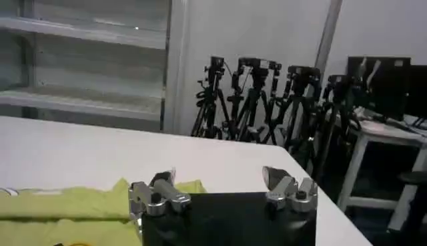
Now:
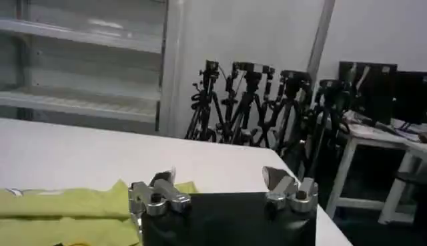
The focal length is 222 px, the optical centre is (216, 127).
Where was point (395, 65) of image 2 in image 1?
[409, 59]
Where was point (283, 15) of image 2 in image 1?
[290, 10]
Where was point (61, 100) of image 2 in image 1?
[65, 99]
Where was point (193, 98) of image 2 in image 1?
[198, 96]
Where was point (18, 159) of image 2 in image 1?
[17, 157]
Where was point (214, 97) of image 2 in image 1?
[220, 94]
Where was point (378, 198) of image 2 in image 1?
[390, 197]
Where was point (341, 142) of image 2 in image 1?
[351, 139]
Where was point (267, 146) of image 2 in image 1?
[274, 143]
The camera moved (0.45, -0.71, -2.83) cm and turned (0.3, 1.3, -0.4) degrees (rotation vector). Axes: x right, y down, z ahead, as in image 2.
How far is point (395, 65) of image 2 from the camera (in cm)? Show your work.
Same point in image 1: (409, 59)
Lens distortion: small
With the camera's turn undone = (409, 59) rotated by (-0.3, -1.3, 0.4) degrees = (400, 63)
Disparity in x = 400 − 395 = 5 px, too small to triangulate
Estimated depth ≈ 125.6 cm
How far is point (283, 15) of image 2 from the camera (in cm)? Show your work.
Same point in image 1: (290, 10)
Lens distortion: small
With the camera's turn undone = (290, 10) rotated by (-0.3, -1.3, 0.4) degrees = (285, 13)
Disparity in x = 285 − 283 = 2 px, too small to triangulate
Estimated depth ≈ 168.1 cm
